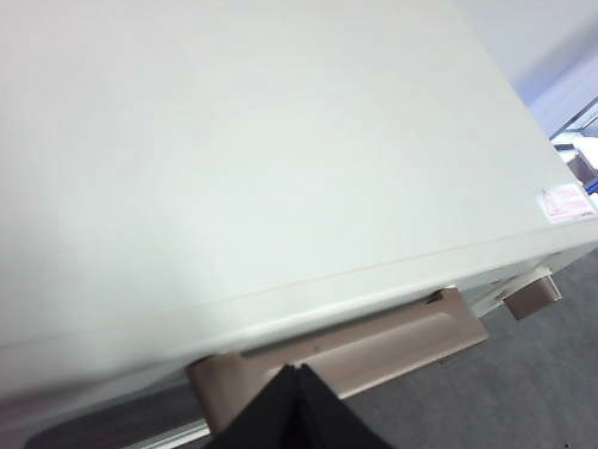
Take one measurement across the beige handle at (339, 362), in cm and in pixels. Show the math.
True size ≈ 2.5 cm
Edges: (329, 327), (349, 395)
Apparent size = √((349 - 329)² + (395 - 327)²) = 71 px
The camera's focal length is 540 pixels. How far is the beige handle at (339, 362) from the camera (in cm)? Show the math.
Depth = focal length · true size / apparent size = 540 · 2.5 / 71 = 19.0 cm
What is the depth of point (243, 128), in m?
0.21
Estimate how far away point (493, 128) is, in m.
0.31
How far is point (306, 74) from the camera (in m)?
0.25
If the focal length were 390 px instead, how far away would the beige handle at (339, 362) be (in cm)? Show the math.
Depth = focal length · true size / apparent size = 390 · 2.5 / 71 = 13.7 cm
